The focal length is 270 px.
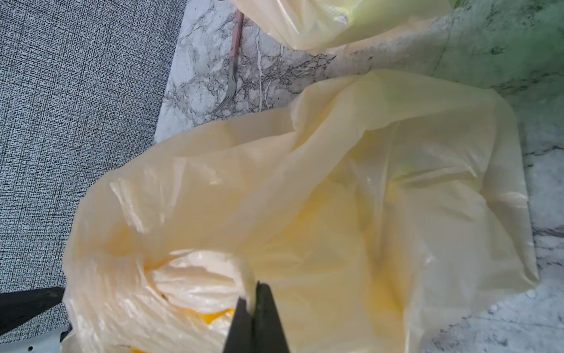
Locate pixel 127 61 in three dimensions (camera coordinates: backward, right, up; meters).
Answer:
(-0.649, -0.408, 0.281)

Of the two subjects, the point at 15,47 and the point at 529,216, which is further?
the point at 15,47

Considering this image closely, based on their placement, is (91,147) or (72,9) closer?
(72,9)

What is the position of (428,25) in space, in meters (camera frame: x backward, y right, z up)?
(-0.244, 0.130, 0.127)

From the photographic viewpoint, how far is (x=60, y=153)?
60.2 centimetres

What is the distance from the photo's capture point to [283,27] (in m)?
0.177

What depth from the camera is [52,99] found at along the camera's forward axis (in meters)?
0.563

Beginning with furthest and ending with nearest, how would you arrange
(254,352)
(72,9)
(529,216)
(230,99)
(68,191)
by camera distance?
(68,191), (72,9), (230,99), (529,216), (254,352)

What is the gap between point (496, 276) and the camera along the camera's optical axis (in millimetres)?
195

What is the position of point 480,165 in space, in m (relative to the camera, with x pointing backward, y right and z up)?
(-0.204, 0.139, 0.009)

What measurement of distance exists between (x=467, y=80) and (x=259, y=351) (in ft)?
0.786

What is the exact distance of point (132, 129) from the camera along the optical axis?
699 millimetres

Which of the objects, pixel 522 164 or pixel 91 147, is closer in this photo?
pixel 522 164

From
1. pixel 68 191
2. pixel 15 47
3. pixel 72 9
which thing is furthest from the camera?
pixel 68 191

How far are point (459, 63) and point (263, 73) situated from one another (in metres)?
0.253

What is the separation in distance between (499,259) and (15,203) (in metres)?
0.842

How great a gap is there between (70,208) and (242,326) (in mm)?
781

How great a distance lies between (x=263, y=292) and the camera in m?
0.091

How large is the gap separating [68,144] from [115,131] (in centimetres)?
10.7

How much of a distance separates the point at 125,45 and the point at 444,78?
718 millimetres

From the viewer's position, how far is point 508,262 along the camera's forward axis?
19.3 centimetres

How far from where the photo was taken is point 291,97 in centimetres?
35.1

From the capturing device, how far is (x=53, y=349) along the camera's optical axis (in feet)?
1.288
